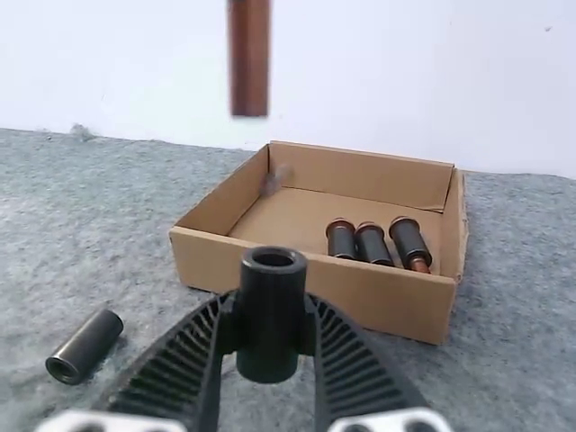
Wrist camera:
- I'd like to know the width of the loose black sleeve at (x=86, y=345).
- Around 0.7 in, I'd say.
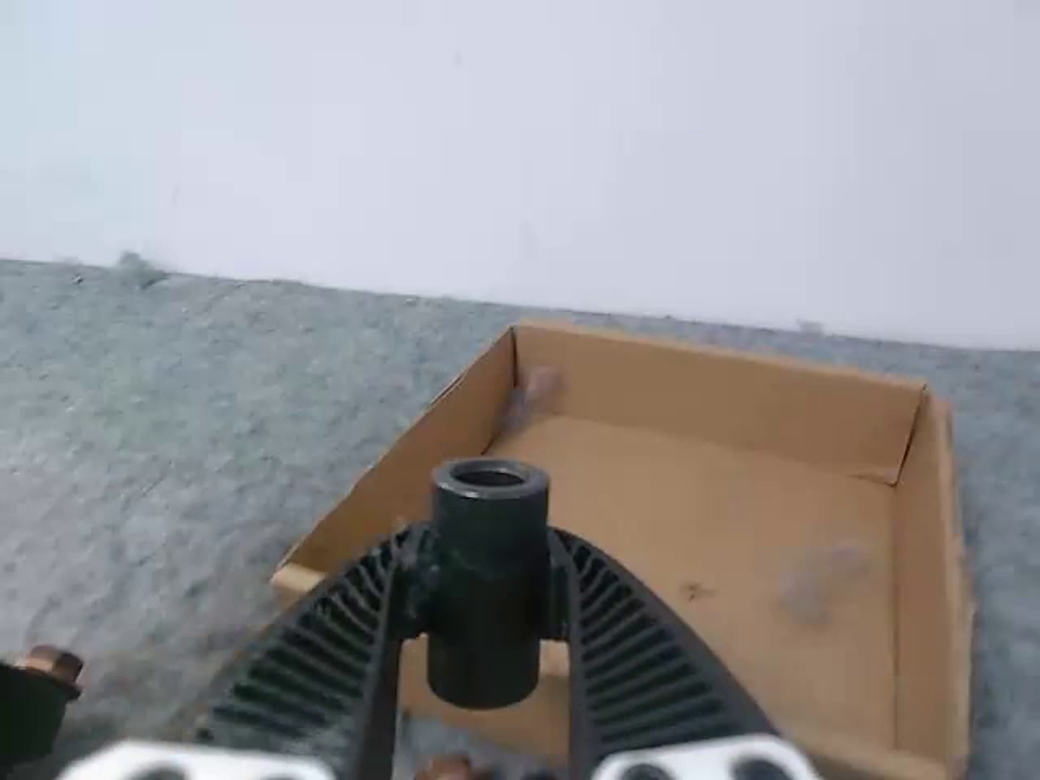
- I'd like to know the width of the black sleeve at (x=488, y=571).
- Around 0.7 in, I'd say.
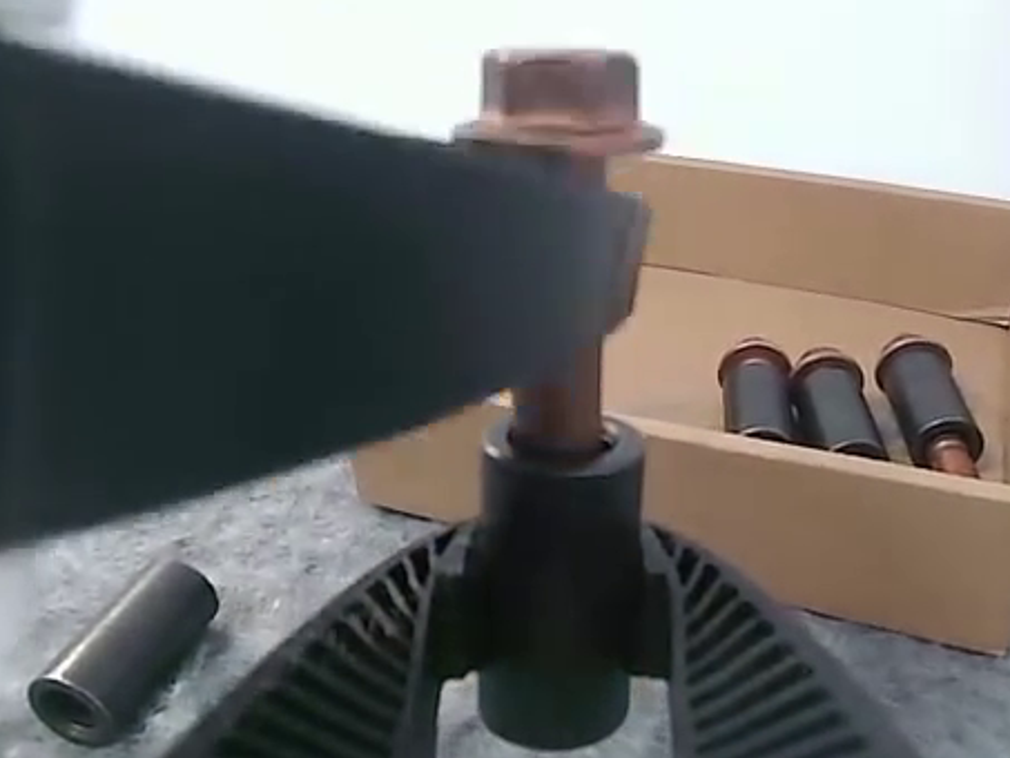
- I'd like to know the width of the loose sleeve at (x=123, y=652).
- Around 0.8 in, I'd say.
